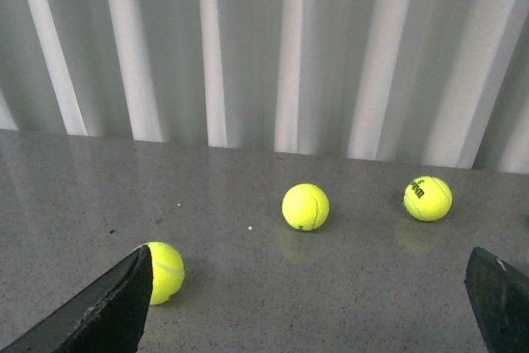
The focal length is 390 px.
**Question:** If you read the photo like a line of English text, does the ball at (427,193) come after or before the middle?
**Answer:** after

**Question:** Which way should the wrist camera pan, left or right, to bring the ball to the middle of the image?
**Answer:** right

